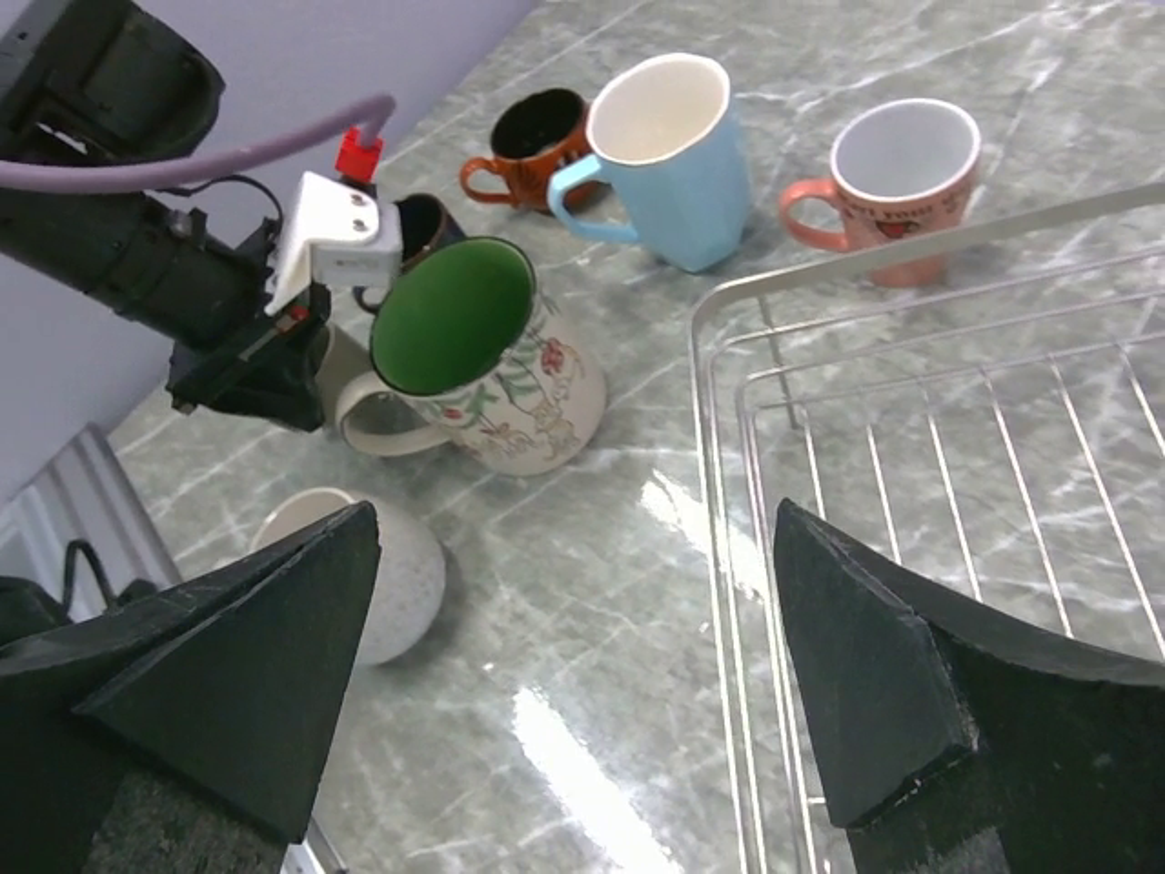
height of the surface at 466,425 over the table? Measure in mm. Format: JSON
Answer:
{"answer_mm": 78}
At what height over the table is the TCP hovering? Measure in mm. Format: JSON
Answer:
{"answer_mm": 245}
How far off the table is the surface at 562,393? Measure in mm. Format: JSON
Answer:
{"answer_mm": 54}
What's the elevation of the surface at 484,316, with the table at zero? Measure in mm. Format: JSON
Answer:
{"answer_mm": 66}
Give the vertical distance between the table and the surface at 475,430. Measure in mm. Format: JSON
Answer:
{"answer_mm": 72}
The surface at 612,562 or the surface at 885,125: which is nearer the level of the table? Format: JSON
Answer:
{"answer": "surface at 612,562"}
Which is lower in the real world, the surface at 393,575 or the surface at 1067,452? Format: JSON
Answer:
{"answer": "surface at 1067,452"}
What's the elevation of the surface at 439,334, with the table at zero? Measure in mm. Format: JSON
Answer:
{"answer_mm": 70}
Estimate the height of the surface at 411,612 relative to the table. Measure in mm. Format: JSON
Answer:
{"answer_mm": 41}
